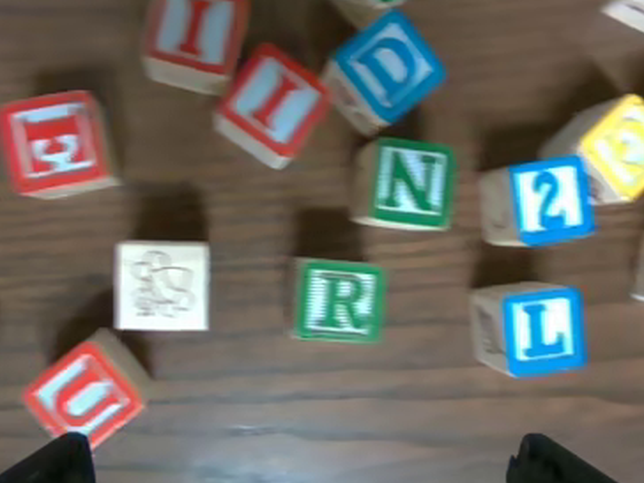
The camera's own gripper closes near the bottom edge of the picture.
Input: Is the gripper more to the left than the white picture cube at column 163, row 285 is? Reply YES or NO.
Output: NO
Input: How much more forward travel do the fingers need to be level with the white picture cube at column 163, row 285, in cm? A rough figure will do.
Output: 10
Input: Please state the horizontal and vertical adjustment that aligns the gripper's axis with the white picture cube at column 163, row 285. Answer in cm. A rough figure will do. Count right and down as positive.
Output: (-5, 2)
